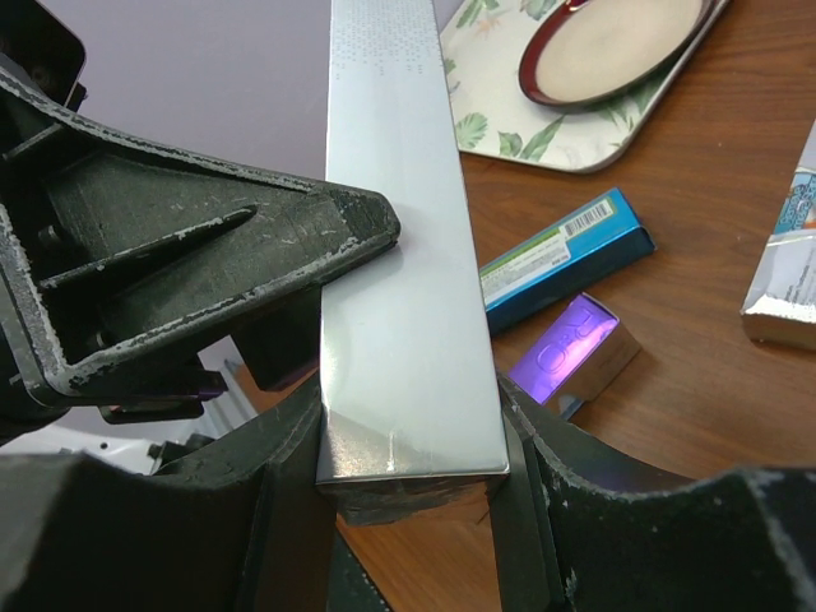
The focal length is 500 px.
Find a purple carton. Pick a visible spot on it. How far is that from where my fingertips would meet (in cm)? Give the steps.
Where the fingertips would meet: pixel (413, 374), depth ~ 14.9 cm
Purple carton: pixel (574, 362), depth ~ 34.4 cm
Forward = object depth - fingertip depth = 34.4 - 14.9 = 19.5 cm
Right of the fingertips ~ 10.8 cm
Down from the fingertips ~ 1.6 cm
Straight-line distance = sqrt(forward**2 + right**2 + down**2) = sqrt(19.5**2 + 10.8**2 + 1.6**2) = 22.3 cm
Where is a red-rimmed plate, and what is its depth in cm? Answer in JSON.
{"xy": [593, 47], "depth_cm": 53.1}
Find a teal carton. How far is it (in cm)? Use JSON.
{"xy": [596, 241], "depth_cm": 38.8}
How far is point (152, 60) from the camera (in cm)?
59.1
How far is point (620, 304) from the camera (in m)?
0.40
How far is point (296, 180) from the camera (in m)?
0.12
